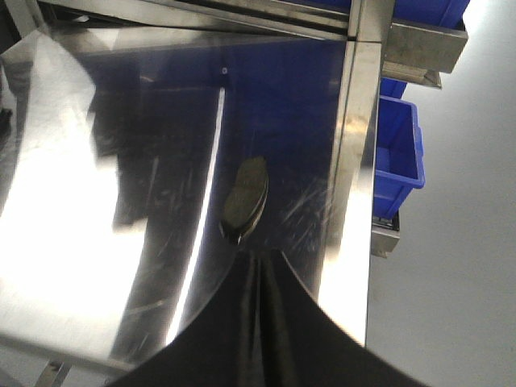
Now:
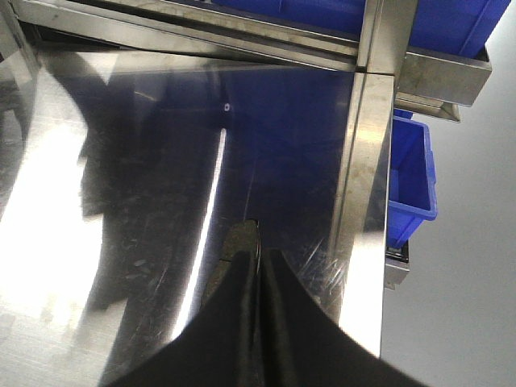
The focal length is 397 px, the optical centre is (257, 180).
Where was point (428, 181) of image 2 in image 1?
[416, 154]
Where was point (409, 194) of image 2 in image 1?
[399, 166]
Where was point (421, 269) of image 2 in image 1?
[411, 242]
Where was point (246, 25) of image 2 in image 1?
[247, 2]
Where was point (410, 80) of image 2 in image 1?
[396, 49]
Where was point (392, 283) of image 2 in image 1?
[384, 251]
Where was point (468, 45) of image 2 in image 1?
[447, 17]
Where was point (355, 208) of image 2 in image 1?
[351, 148]
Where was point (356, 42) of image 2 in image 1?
[347, 15]
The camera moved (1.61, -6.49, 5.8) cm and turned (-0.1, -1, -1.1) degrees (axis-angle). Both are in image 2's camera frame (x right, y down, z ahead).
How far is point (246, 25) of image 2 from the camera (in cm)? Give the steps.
Match in image 1: (247, 2)
Lens distortion: small
With the camera's turn undone = (247, 2) rotated by (0.1, 1, 1.1) degrees = (257, 1)
Disparity in y = 1 - 25 = -24 px
Pixels from centre = 1 - 180 = -179 px
Depth = (focal length * move down - pixels from centre * move ahead) / disparity = (397 * (-6.49) - (-179) * 5.8) / (-24) = (-2576.53 - (-1038.2)) / (-24) = -1538.33 / (-24) = 64.1 cm
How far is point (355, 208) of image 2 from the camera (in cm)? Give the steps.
Match in image 1: (351, 148)
Lens distortion: small
With the camera's turn undone = (351, 148) rotated by (0.1, 1, 1.1) degrees = (359, 149)
Disparity in y = 149 - 208 = -59 px
Pixels from centre = 149 - 180 = -31 px
Depth = (focal length * move down - pixels from centre * move ahead) / disparity = (397 * (-6.49) - (-31) * 5.8) / (-59) = (-2576.53 - (-179.8)) / (-59) = -2396.73 / (-59) = 40.6 cm
